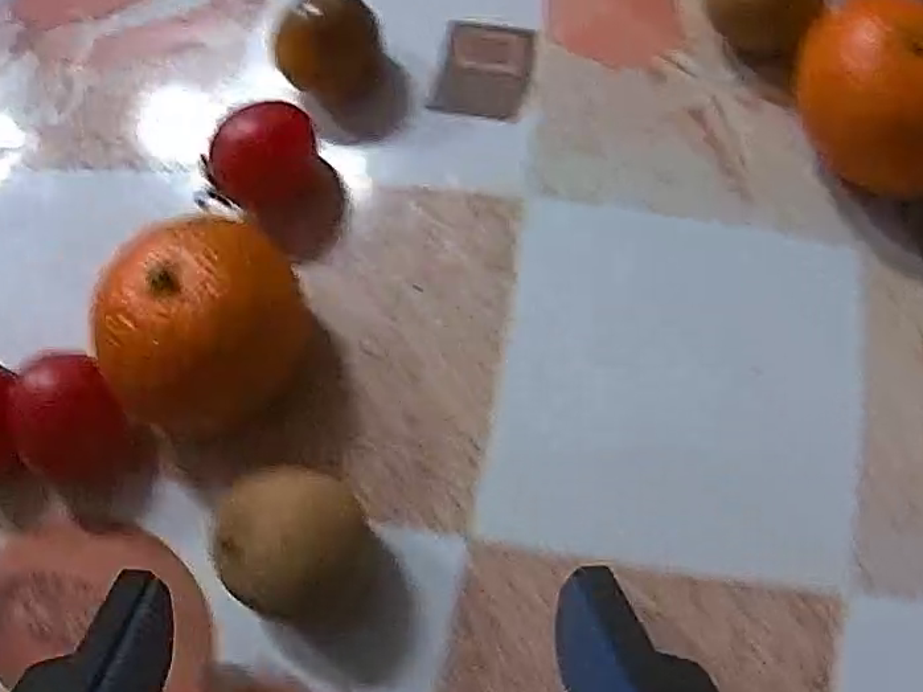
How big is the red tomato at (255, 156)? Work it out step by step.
Physical size ≈ 2.1 cm
Edges: (207, 164), (316, 147)
Apparent size = sqrt((316 - 207)^2 + (164 - 147)^2) = 110 px
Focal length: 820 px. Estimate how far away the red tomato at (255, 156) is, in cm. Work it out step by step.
Depth = focal length * physical size / apparent size = 820 * 2.1 / 110 = 15.7 cm
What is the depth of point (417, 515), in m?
0.135
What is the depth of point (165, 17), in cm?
18.4
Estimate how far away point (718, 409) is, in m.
0.130
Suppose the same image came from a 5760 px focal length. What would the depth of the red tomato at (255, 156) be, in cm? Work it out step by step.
Depth = focal length * physical size / apparent size = 5760 * 2.1 / 110 = 110.0 cm
